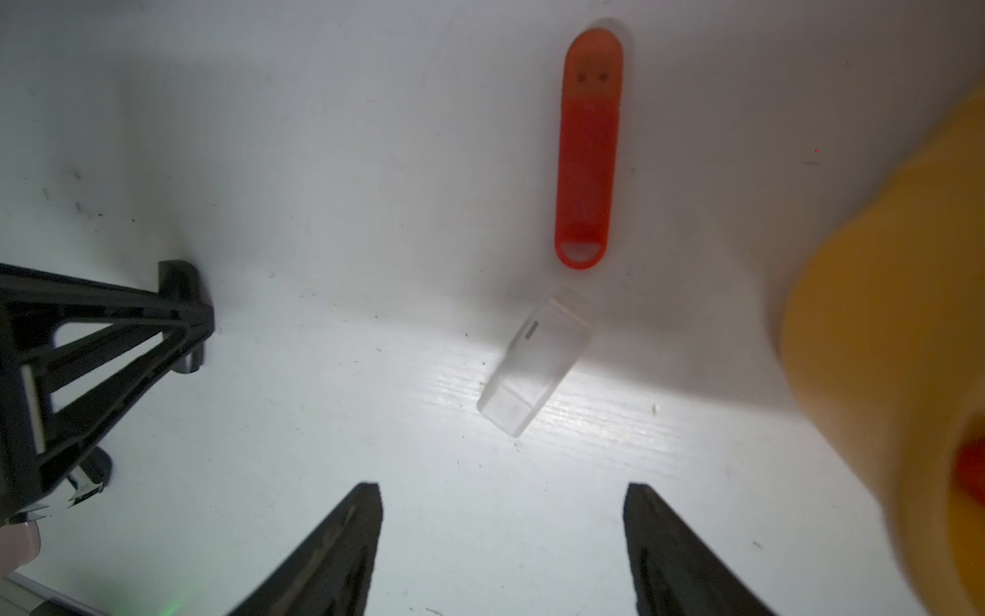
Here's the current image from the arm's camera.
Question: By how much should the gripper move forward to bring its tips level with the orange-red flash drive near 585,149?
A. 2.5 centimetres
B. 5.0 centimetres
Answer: B.

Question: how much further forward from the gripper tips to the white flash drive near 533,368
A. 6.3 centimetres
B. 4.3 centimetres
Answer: B.

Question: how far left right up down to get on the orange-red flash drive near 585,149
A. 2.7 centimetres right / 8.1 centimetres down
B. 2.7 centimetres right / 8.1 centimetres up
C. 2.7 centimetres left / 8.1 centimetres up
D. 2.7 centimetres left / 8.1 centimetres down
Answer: B.

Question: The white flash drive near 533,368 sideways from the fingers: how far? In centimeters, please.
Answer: 1.5 centimetres right

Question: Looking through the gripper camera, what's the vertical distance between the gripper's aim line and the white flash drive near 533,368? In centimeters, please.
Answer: 1.1 centimetres up

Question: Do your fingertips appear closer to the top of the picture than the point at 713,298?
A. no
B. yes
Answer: A.

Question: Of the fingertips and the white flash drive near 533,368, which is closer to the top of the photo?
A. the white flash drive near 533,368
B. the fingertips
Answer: A.

